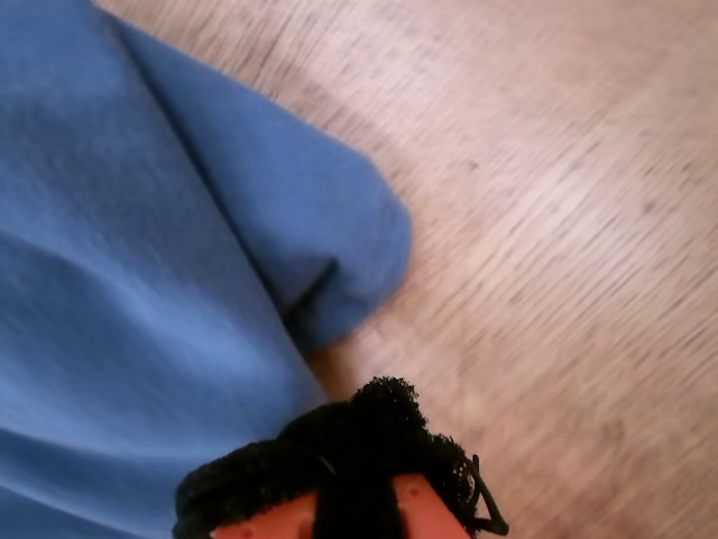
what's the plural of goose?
geese
What is the depth value of the point at (445, 274)? In centimeters, please. Reply in plain English.
The distance from the camera to the point at (445, 274) is 12.6 cm.
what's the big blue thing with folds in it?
a piece of cloth
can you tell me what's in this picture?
a folded blue cloth lies on a wooden surface, with a fuzzy black thing and orange gripper tips at the bottom edge.
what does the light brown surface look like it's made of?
wood
